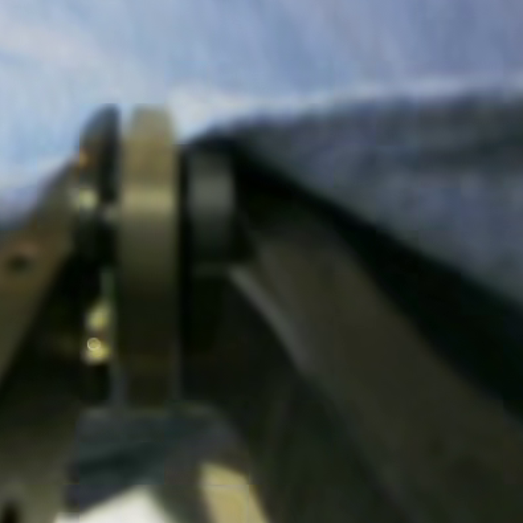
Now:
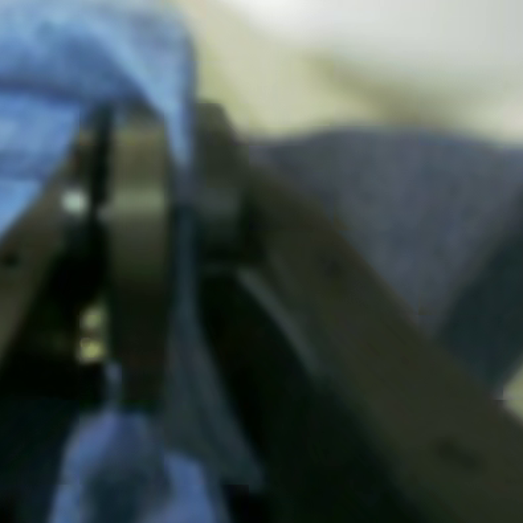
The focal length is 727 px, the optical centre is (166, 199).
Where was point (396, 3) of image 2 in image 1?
out of view
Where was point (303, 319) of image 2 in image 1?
on the gripper
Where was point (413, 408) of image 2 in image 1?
on the gripper
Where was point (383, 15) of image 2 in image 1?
out of view
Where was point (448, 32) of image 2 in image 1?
out of view
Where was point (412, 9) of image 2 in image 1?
out of view
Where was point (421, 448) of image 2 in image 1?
on the gripper
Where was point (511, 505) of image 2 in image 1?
on the gripper
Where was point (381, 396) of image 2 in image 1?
on the gripper
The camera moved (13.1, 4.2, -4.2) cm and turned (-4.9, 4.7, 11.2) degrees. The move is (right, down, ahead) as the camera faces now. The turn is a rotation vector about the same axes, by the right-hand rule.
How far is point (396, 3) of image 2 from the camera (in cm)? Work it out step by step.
Match in image 1: out of view, so can't triangulate
Depth ≈ 17.6 cm
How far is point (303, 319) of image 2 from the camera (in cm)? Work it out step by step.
Match in image 1: it moves with the camera, so can't triangulate
Depth ≈ 7.4 cm
